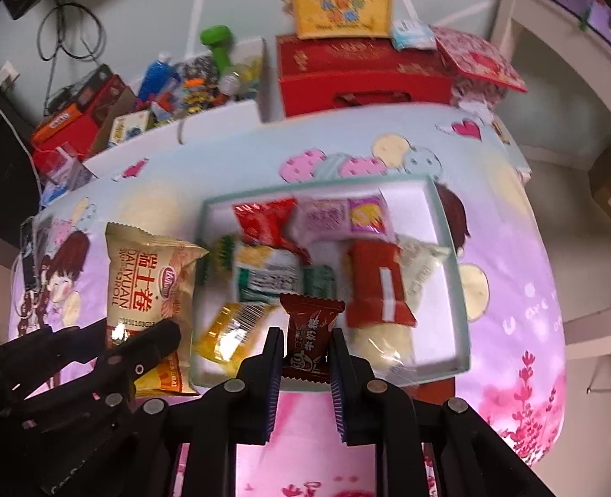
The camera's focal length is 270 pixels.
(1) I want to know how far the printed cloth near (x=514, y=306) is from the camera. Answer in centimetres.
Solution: approximately 23.9 centimetres
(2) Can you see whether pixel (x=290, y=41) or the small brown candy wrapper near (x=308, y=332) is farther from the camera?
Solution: pixel (x=290, y=41)
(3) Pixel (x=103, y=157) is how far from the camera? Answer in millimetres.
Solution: approximately 407 millimetres
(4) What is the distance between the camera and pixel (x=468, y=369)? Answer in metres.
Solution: approximately 0.200 metres
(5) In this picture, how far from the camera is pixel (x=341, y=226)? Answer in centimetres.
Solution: approximately 27.2 centimetres
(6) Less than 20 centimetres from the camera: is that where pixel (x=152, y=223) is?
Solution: no
